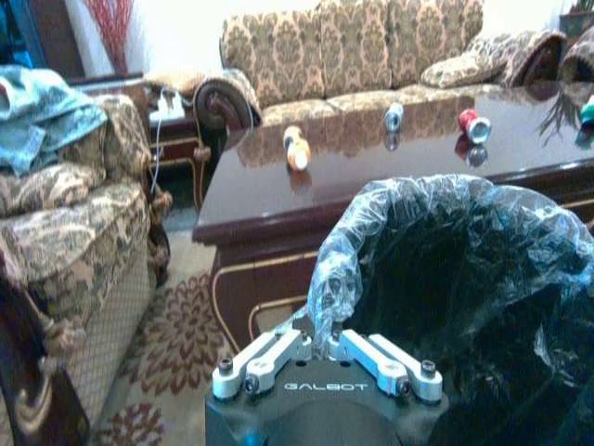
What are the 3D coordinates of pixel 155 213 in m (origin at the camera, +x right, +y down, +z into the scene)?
(-0.674, -0.036, 1.393)

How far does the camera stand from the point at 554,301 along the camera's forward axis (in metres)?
0.228

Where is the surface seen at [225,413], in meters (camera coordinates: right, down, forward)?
(-0.027, 0.052, 0.108)

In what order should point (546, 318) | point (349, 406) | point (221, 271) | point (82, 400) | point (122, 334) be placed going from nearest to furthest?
point (349, 406) < point (546, 318) < point (221, 271) < point (82, 400) < point (122, 334)

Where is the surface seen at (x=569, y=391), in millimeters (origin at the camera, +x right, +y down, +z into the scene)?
(196, 92, 218)

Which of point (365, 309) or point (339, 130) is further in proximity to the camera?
point (339, 130)

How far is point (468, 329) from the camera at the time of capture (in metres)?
0.270

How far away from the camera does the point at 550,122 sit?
3.223 ft

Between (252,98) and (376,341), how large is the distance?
79.30 inches

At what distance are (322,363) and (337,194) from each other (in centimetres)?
58.7

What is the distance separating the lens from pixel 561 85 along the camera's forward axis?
4.631ft

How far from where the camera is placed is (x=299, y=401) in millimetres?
112

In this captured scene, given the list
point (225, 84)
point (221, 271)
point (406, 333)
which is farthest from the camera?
point (225, 84)

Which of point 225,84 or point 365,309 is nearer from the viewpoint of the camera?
point 365,309

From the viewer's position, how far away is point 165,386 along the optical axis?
1.045 metres

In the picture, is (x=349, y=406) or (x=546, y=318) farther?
(x=546, y=318)

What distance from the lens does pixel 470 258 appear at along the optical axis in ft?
0.858

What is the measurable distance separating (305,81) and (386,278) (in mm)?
2223

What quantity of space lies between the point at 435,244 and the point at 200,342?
1111mm

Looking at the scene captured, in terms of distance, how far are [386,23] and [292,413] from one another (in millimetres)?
2614

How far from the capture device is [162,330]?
1255 mm

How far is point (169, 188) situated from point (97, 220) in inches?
44.63

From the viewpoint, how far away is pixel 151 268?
1.349m
